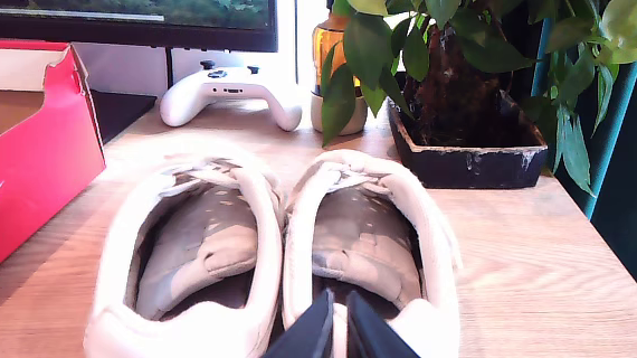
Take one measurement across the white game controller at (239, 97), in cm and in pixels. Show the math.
Real span ≈ 15.0 cm
Endpoints: (165, 94), (302, 100)
Span in pixels = sqrt((302 - 165)^2 + (100 - 94)^2) = 137 px
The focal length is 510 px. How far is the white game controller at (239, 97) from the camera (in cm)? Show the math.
Depth = focal length * real span / span in pixels = 510 * 15.0 / 137 = 55.8 cm
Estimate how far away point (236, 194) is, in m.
0.28
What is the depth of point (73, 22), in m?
0.44
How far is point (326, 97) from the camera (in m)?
0.51
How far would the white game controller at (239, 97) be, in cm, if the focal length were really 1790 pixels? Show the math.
Depth = focal length * real span / span in pixels = 1790 * 15.0 / 137 = 196.0 cm
